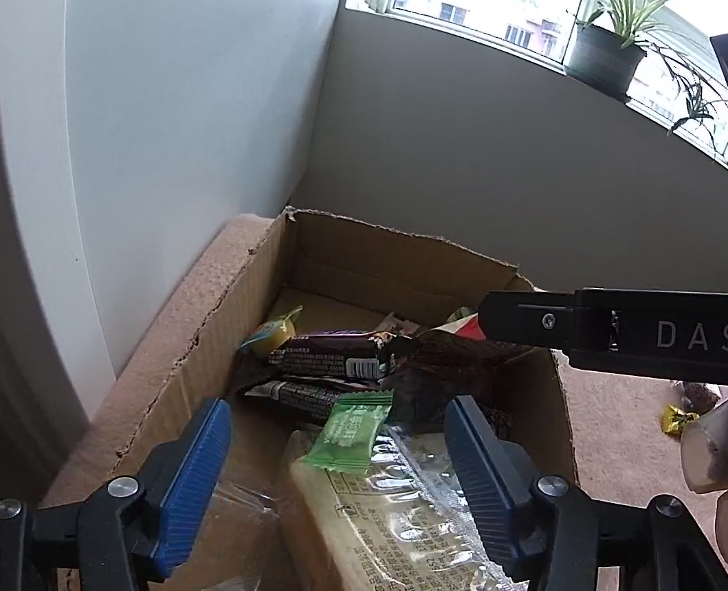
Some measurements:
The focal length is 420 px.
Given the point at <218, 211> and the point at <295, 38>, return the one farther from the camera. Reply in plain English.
The more distant is the point at <295, 38>.

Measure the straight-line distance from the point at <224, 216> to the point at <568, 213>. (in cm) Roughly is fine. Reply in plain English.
I'd say 68 centimeters.

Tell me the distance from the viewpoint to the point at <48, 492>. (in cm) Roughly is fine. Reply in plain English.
Depth: 15 centimeters.

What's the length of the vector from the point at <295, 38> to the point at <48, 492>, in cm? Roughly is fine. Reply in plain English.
roughly 49 centimeters

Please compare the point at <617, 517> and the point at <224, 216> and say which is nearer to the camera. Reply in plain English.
The point at <617, 517> is nearer the lens.

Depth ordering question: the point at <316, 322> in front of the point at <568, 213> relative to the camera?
yes

